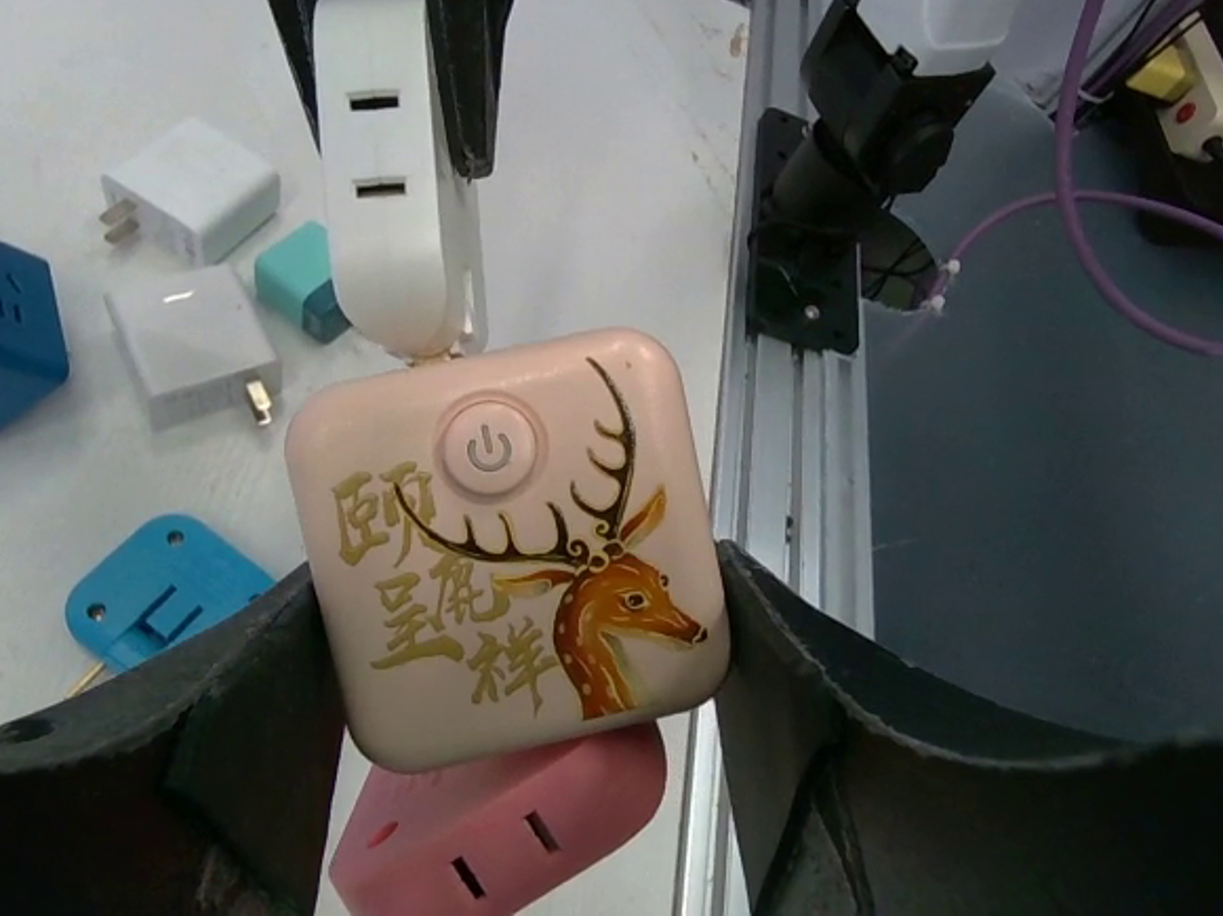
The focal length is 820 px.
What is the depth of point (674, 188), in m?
0.522
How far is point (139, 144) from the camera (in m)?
0.410
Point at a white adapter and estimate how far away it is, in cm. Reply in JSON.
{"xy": [196, 194], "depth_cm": 36.7}
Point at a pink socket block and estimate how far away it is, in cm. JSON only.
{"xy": [480, 837], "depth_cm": 11.9}
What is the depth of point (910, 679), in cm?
8.5
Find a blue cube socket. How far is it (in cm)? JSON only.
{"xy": [293, 285], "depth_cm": 36.7}
